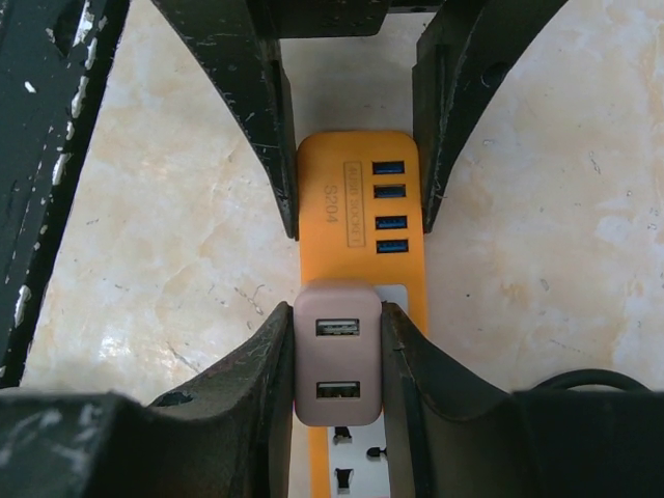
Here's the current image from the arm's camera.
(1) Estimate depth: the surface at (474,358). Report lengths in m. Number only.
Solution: 0.203
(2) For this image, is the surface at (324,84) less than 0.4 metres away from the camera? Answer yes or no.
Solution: Yes
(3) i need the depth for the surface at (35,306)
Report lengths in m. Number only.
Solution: 0.208
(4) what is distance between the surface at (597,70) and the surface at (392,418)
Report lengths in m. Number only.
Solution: 0.195
